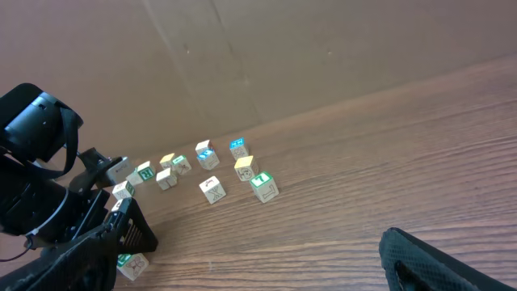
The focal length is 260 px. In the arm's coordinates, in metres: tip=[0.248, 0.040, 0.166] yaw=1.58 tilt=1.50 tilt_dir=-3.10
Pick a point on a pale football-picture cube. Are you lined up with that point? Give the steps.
Pale football-picture cube: pixel (211, 186)
Going straight down, the gripper lands: below the picture
Gap right in the picture ~ -0.140 m
Gap up in the picture ~ 0.277 m
Picture right, in the arm's axes = (cos(yaw), sin(yaw)) = (cos(1.58), sin(1.58)) = (-0.009, 1.000)
Picture up, in the arm's axes = (-sin(yaw), cos(yaw)) = (-1.000, -0.009)
Move = gap right * picture right + gap up * picture up = -0.140 * (-0.009, 1.000) + 0.277 * (-1.000, -0.009) = (-0.276, -0.142) m
Goal = tip + move = (0.248, 0.040) + (-0.276, -0.142) = (-0.028, -0.102) m
Distance to move = sqrt((-0.276)**2 + (-0.142)**2) = 0.310 m
Lined up (within 0.02 m)? 0.310 >= 0.02, so no
